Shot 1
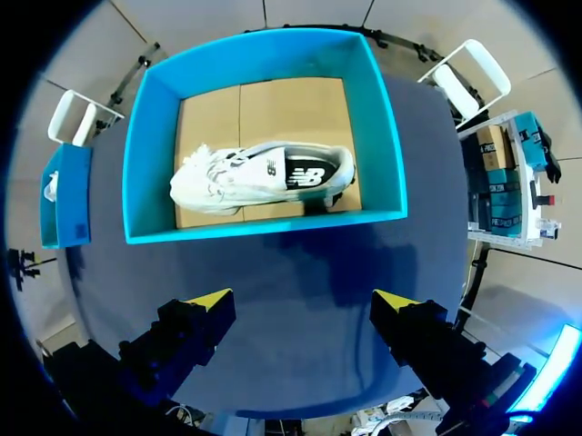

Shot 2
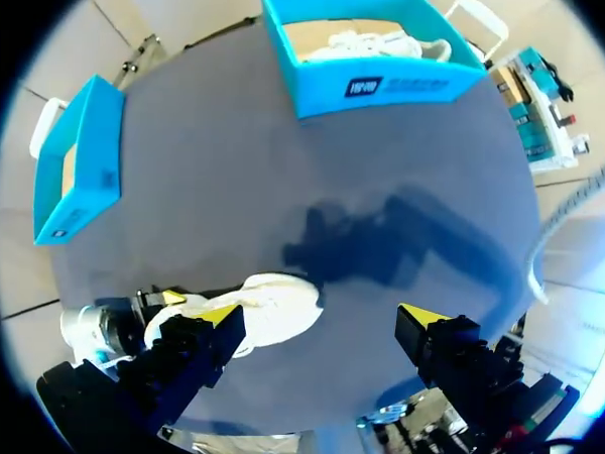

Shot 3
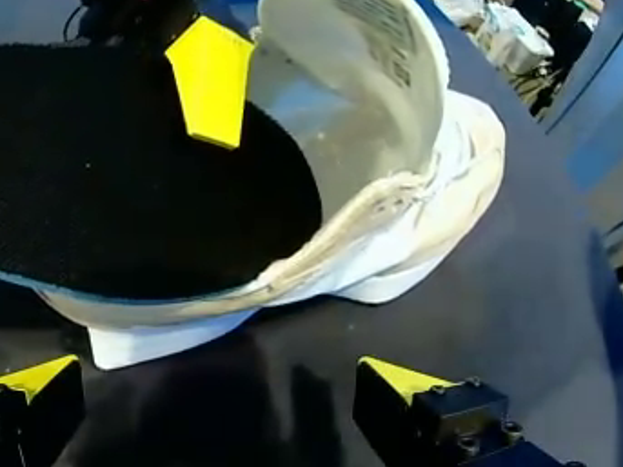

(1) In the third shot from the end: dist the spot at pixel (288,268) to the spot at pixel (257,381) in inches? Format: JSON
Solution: {"result_in": 13.1}
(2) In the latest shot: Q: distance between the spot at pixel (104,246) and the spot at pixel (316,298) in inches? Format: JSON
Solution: {"result_in": 5.8}
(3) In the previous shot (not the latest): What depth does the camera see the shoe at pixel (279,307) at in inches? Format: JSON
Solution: {"result_in": 10.5}
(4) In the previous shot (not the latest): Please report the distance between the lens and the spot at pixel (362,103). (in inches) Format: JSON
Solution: {"result_in": 12.6}
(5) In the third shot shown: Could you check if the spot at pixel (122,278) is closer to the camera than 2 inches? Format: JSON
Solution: {"result": false}
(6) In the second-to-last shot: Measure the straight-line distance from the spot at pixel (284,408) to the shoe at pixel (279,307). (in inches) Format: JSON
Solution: {"result_in": 11.4}
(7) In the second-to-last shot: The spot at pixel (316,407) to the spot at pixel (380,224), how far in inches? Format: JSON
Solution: {"result_in": 15.9}
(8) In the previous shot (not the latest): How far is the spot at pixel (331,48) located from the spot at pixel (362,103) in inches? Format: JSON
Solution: {"result_in": 4.6}
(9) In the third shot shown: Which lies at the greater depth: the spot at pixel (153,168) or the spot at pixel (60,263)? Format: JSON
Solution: {"result": "spot at pixel (153,168)"}
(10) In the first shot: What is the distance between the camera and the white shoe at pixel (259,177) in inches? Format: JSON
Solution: {"result_in": 8.7}
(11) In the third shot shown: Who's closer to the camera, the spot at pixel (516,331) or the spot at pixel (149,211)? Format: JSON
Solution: {"result": "spot at pixel (149,211)"}
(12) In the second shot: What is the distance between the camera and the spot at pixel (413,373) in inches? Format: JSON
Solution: {"result_in": 13.1}
